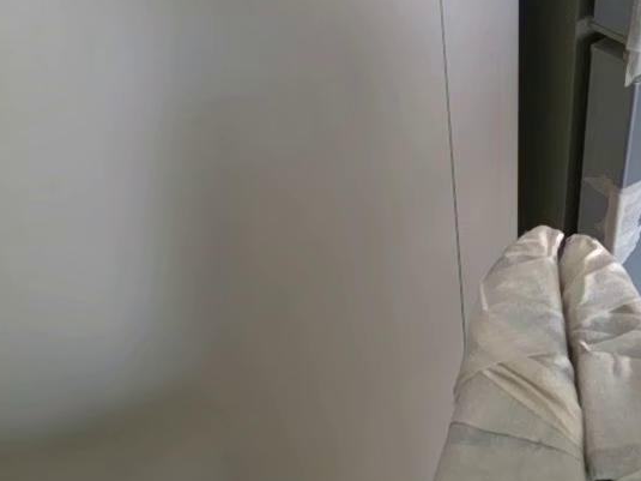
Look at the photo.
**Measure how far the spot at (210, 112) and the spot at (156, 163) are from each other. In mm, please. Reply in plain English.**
Going straight from the spot at (210, 112) to the spot at (156, 163) covers 42 millimetres.

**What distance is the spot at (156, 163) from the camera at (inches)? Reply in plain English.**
The spot at (156, 163) sits 18.8 inches from the camera.

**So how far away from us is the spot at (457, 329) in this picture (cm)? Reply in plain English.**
The depth of the spot at (457, 329) is 73.3 centimetres.

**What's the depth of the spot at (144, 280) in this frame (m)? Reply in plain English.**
The range from the camera to the spot at (144, 280) is 0.518 metres.

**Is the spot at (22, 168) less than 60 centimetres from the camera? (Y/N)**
Y.

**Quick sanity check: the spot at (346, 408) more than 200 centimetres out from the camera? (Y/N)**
N.

